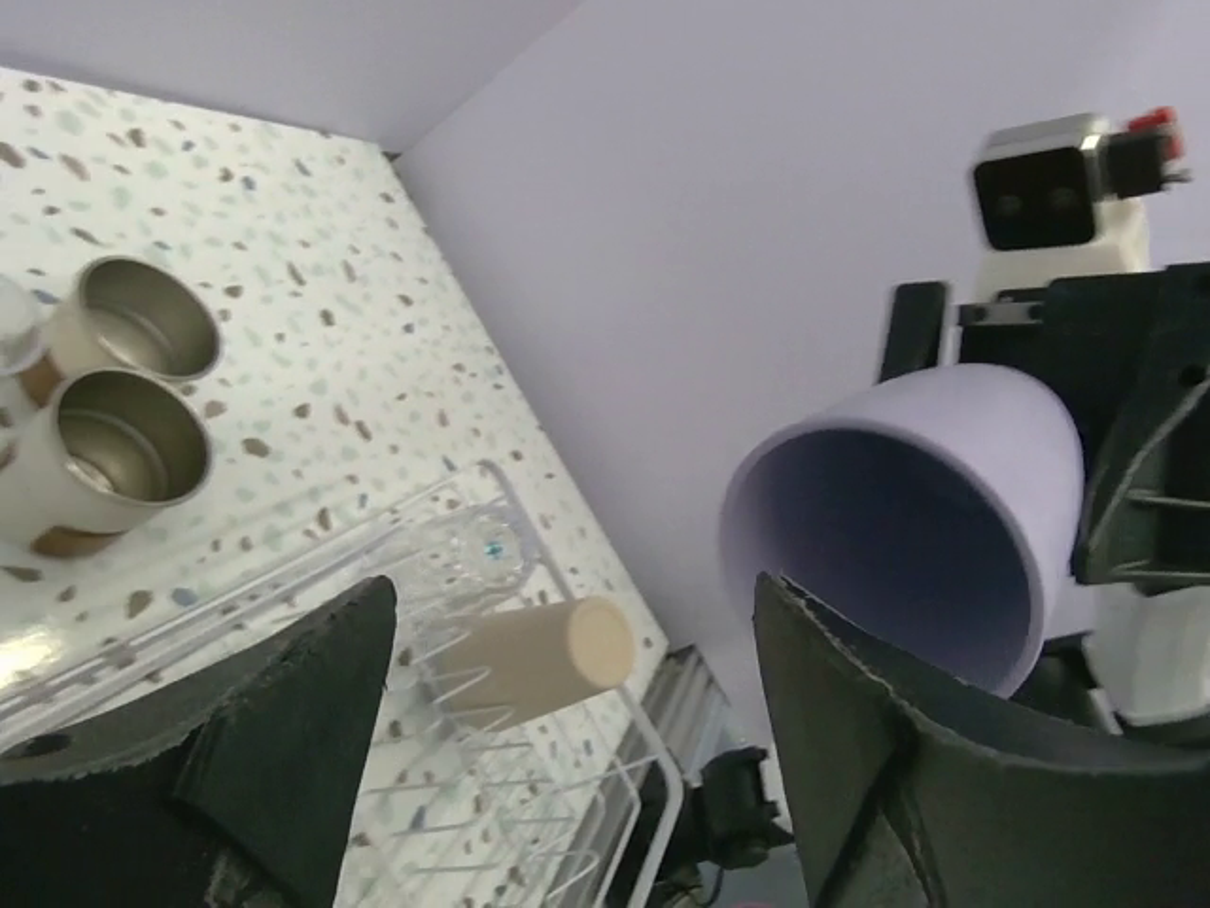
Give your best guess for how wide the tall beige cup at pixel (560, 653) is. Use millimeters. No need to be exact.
around 71 millimeters

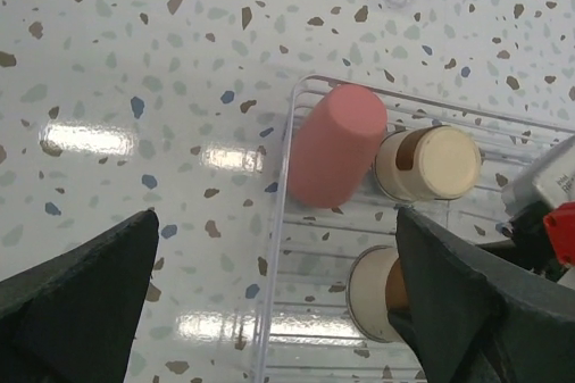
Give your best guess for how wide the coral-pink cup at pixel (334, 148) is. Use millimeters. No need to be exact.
around 65 millimeters

